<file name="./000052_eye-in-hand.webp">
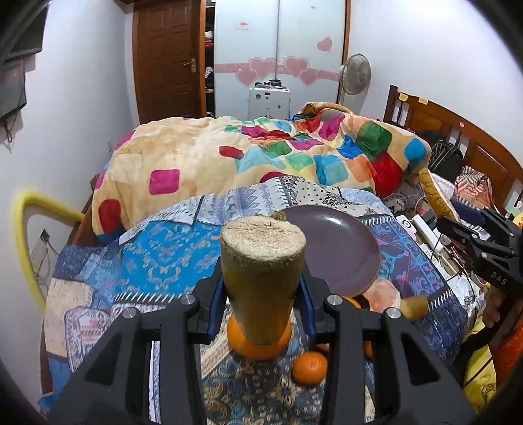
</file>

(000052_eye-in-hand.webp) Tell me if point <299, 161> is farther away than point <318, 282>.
yes
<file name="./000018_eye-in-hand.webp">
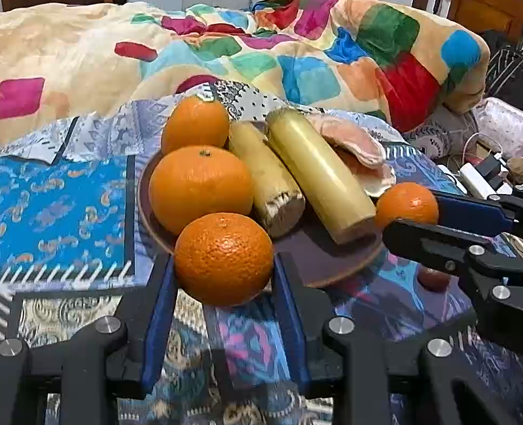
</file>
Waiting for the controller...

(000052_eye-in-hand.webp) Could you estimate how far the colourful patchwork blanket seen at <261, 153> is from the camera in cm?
58.7
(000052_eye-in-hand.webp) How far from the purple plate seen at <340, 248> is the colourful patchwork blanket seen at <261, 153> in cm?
38.9
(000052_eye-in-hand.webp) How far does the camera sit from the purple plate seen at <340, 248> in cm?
29.9
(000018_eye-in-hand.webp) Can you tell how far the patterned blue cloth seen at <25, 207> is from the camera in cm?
22.0
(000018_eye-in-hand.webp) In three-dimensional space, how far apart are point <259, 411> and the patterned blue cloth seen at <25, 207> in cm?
22.8
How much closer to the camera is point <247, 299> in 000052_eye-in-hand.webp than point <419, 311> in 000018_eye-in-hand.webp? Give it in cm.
12.0
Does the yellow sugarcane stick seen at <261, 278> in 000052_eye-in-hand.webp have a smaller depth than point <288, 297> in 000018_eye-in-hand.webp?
yes
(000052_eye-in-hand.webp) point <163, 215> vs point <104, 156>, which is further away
point <104, 156>
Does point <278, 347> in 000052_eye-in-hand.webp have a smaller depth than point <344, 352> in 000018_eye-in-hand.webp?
no
